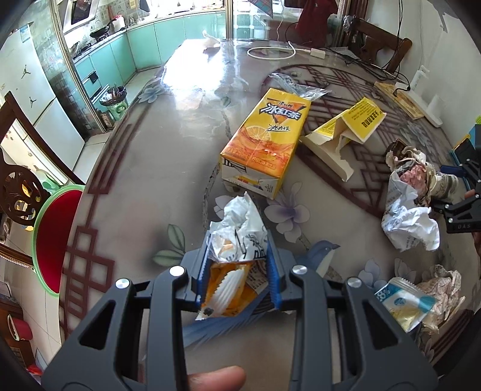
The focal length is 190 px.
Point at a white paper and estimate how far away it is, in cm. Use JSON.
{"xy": [237, 238], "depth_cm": 10.1}
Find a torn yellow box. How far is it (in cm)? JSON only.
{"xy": [356, 122], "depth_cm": 16.9}
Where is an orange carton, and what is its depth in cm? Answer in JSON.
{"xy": [256, 156], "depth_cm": 15.1}
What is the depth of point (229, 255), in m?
0.096
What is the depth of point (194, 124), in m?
0.229
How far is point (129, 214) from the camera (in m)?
0.164
